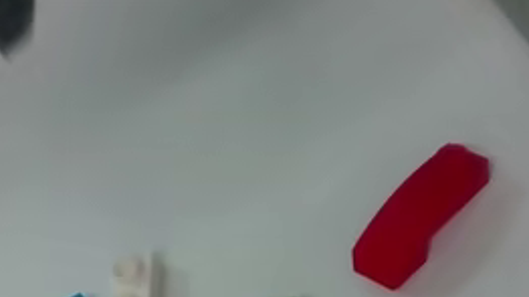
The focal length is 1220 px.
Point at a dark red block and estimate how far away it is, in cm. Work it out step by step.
Pixel: (422, 213)
Edge pixels: (368, 279), (469, 150)
Apparent span = √((469 − 368)² + (279 − 150)²) = 164 px
Actual span ≈ 5.0 cm
Distance from the camera = focal length × actual span / apparent span = 1220 × 5.0 / 164 = 37.2 cm
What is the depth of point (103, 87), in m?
0.459
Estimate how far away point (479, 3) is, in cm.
40.5
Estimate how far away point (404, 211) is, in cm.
36.4
